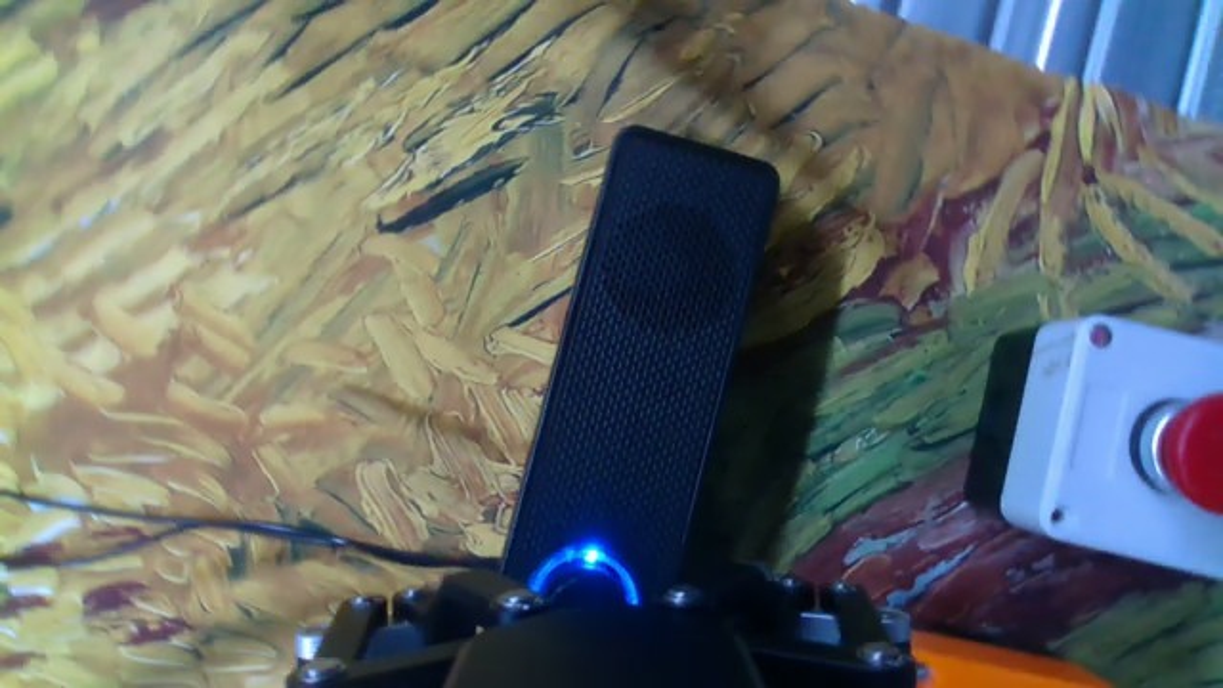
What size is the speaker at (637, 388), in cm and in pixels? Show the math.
True size ≈ 14.5 cm
Opposite edges: (589, 572), (701, 145)
Apparent size = √((701 − 589)² + (572 − 145)²) = 441 px
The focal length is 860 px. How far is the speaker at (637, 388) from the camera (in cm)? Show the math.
Distance = focal length × true size ÷ apparent size = 860 × 14.5 ÷ 441 = 28.3 cm
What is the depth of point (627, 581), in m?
0.279
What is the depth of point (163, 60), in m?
0.348
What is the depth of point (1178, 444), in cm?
23.9
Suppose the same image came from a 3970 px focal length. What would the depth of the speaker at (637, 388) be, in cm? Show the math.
Distance = focal length × true size ÷ apparent size = 3970 × 14.5 ÷ 441 = 130.5 cm
